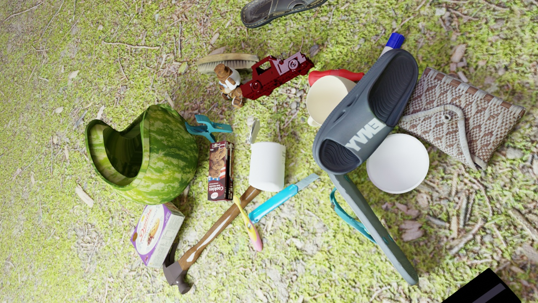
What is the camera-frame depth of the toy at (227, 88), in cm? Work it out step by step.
Edge pixels: (224, 64), (237, 108)
Real span parallel to the image plane ≈ 11.1 cm
Apparent span = √((237 - 224)² + (108 - 64)²) = 46 px
Focal length ≈ 390 px
Depth = focal length × real span / apparent span = 390 × 11.1 / 46 = 94.1 cm
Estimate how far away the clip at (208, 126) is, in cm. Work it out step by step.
Edge pixels: (185, 122), (232, 131)
Real span parallel to the image plane ≈ 11.5 cm
Apparent span = √((232 - 185)² + (131 - 122)²) = 48 px
Depth = focal length × real span / apparent span = 390 × 11.5 / 48 = 93.4 cm
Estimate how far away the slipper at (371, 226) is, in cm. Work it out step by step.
Edge pixels: (336, 174), (416, 284)
Real span parallel to the image plane ≈ 24.4 cm
Apparent span = √((416 - 336)² + (284 - 174)²) = 136 px
Depth = focal length × real span / apparent span = 390 × 24.4 / 136 = 70.0 cm
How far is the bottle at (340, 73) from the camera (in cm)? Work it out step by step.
Edge pixels: (308, 78), (364, 73)
Real span parallel to the image plane ≈ 12.0 cm
Apparent span = √((364 - 308)² + (78 - 73)²) = 56 px
Depth = focal length × real span / apparent span = 390 × 12.0 / 56 = 83.6 cm
